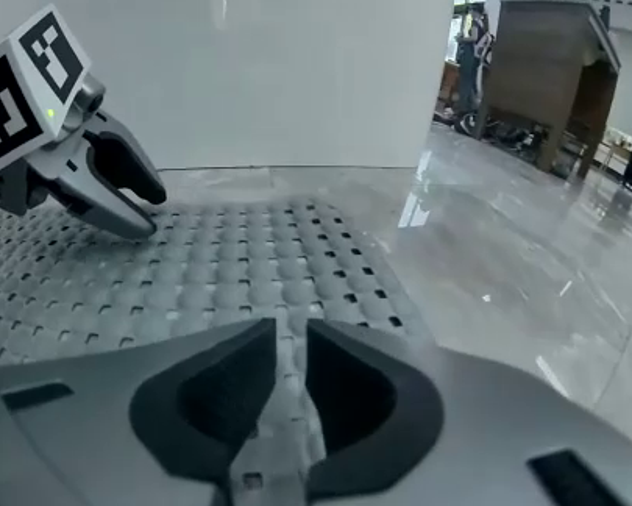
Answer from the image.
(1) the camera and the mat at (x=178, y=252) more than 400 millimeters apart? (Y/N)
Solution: N
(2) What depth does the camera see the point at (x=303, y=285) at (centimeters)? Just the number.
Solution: 20.6
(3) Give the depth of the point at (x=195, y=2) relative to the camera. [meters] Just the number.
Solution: 0.188
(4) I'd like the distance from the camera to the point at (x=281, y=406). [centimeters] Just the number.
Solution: 13.3
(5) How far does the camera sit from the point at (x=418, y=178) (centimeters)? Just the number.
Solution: 45.1
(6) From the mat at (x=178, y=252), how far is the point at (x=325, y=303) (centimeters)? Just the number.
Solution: 14.6
